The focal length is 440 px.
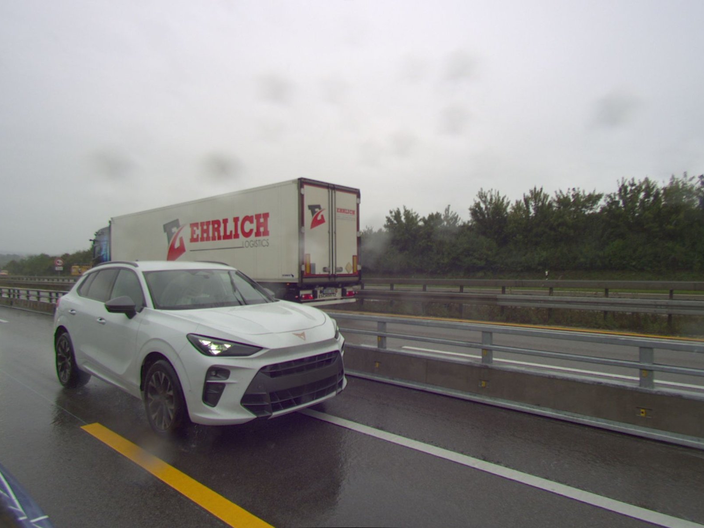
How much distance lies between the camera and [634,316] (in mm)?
10837

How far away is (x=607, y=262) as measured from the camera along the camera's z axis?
3285 cm

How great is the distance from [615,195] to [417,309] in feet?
89.6

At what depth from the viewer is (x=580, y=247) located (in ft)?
115

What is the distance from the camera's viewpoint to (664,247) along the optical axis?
3114 centimetres

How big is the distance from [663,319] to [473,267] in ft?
95.5

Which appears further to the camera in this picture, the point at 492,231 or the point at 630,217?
the point at 492,231

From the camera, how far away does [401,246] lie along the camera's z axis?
13089 mm

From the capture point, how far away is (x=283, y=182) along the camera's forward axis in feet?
41.0

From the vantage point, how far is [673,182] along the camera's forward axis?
31.8m

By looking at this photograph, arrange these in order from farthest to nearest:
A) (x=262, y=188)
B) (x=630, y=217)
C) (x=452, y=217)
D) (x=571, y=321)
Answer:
(x=452, y=217) → (x=630, y=217) → (x=262, y=188) → (x=571, y=321)

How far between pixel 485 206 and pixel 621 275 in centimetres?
1298

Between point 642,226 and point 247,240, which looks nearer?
point 247,240

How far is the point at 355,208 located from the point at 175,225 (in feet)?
28.0

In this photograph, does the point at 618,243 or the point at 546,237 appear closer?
the point at 618,243

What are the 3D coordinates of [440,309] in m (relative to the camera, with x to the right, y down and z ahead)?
(2.81, 1.41, 13.94)

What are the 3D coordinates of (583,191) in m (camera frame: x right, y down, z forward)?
(18.27, -5.57, 34.75)

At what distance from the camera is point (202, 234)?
51.0ft

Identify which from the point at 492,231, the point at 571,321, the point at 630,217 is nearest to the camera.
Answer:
the point at 571,321

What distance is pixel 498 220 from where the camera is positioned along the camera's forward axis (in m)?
39.9

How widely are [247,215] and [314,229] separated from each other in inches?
123

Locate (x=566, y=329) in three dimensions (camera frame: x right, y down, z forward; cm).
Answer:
(544, 160, 1114)

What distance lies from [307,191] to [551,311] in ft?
25.1
